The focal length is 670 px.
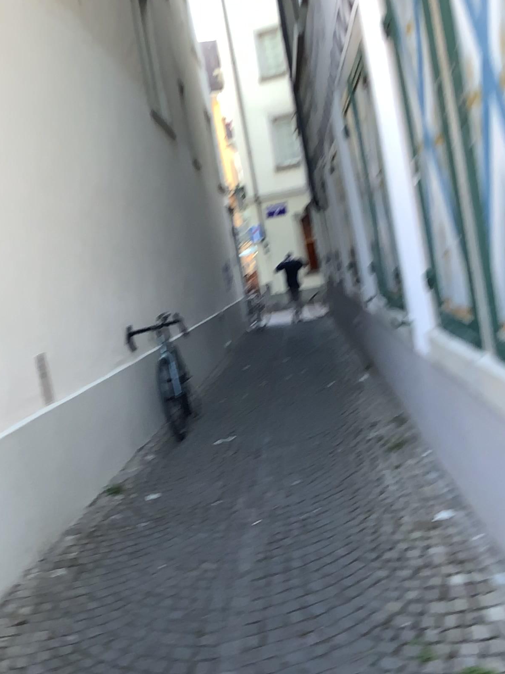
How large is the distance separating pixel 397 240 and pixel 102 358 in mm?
2423

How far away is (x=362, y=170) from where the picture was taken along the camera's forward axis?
14.8 feet

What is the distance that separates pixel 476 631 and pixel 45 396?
103 inches

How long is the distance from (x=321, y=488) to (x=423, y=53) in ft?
7.68

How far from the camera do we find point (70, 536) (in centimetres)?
354

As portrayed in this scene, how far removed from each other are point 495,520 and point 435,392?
0.89m

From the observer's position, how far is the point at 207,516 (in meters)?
3.65

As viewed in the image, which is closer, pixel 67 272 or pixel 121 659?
pixel 121 659

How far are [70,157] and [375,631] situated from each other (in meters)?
3.90

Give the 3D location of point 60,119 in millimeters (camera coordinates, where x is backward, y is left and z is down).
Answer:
(-4784, 1367, -1550)

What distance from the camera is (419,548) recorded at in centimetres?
273

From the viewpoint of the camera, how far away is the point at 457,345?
259 centimetres

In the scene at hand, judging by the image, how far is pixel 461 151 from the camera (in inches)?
81.6

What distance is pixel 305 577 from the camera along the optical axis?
2.72 metres

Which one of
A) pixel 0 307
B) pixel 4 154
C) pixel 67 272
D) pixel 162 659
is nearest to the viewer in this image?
pixel 162 659

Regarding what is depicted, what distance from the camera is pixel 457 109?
202 cm

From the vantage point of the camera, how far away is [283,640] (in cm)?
229

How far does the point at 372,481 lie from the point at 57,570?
66.4 inches

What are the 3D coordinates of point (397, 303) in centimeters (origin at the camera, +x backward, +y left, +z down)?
(-412, -88, -20)

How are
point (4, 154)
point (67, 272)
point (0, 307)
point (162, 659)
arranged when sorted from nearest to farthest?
point (162, 659) → point (0, 307) → point (4, 154) → point (67, 272)

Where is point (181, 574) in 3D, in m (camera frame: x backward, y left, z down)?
(-2.96, 0.31, 1.04)
